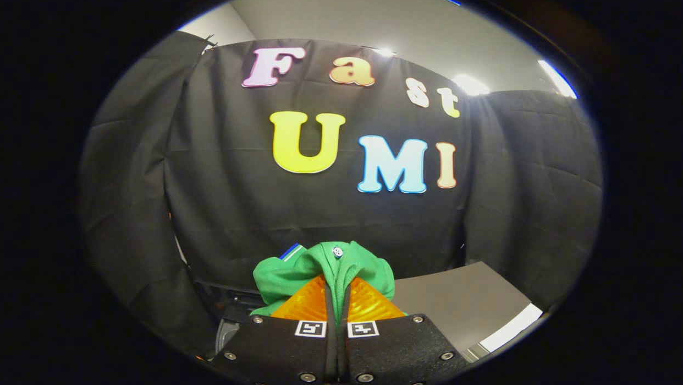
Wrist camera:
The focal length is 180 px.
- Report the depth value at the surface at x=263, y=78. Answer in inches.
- It's roughly 24.2 in from the lens.
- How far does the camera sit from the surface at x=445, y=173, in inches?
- About 36.8 in from the camera.
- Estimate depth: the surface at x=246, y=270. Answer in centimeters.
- Roughly 70.1 cm.
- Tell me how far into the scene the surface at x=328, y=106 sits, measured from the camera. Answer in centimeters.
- The depth is 75.6 cm.
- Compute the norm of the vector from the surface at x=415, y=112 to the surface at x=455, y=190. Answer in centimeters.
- Best guess: 59.7 cm.
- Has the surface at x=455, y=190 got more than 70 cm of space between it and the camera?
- yes
